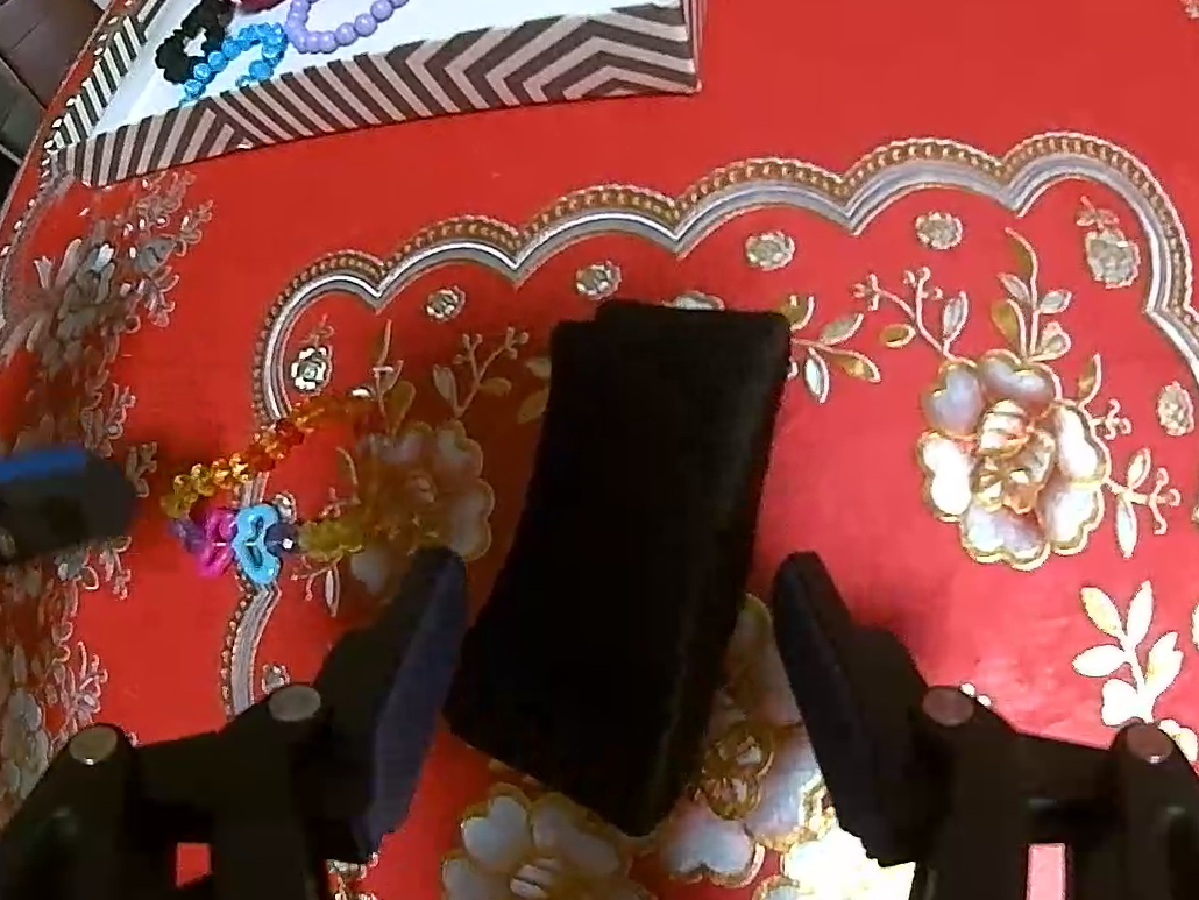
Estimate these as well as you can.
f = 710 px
[INFO] width of the black velvet display block at pixel column 632, row 530 in scene: 4.8 cm
[INFO] estimated 3D distance, the black velvet display block at pixel column 632, row 530 to the striped tray at pixel column 437, row 82: 15.5 cm
[INFO] camera-to-striped tray at pixel column 437, row 82 distance: 20.6 cm
